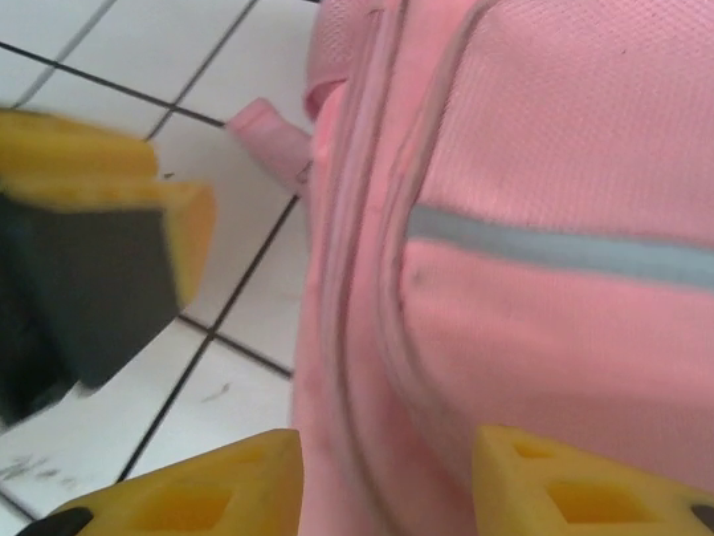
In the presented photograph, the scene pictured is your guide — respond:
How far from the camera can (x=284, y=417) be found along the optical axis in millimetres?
219

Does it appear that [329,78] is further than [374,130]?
Yes

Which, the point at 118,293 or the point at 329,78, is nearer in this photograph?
the point at 118,293

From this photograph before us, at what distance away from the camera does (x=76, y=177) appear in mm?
183

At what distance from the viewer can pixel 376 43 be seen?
182mm

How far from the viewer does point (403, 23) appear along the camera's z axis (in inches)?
7.16

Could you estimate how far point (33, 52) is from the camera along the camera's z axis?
13.54 inches

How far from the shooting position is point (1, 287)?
128mm

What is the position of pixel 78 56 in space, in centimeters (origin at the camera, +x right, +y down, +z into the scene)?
(-17.6, -13.4, 33.4)

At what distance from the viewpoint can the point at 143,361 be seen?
241 mm

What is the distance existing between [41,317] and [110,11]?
28.8 cm

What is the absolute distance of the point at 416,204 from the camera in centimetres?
13.7

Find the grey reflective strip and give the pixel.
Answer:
(588, 256)

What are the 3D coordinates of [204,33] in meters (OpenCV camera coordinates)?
(-0.093, -0.143, 0.320)

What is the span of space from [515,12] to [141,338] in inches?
5.65

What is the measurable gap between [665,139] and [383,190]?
7.3cm

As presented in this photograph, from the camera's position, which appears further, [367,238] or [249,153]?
[249,153]

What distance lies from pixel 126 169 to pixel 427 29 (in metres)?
0.120
